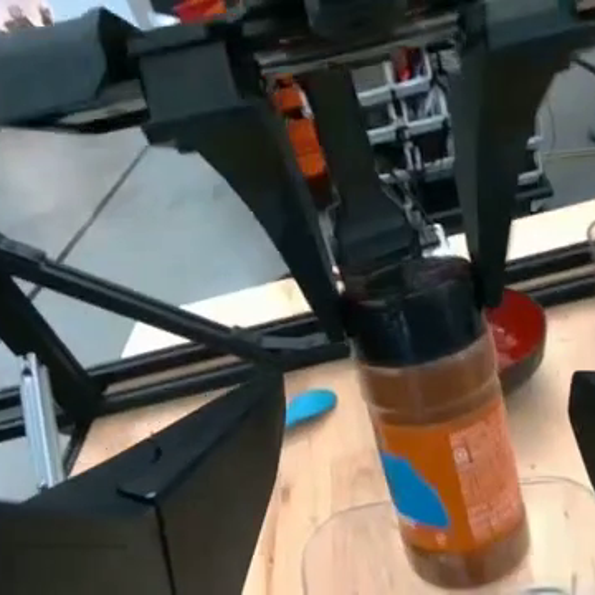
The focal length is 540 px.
1. How big is the sideways gap from the hand to the red bowl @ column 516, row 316, and which way? Report lengths in centimetres. Tell me briefly.
About 11.7 centimetres to the right, I think.
2. Is the black lid @ column 414, row 321 less than 9.4 centimetres from where the fingers end? (yes/no)
Yes.
3. I need the approach-axis distance from the fingertips to the red bowl. Report lengths in centimetres. Answer in a sentence.
It's 35.0 centimetres.
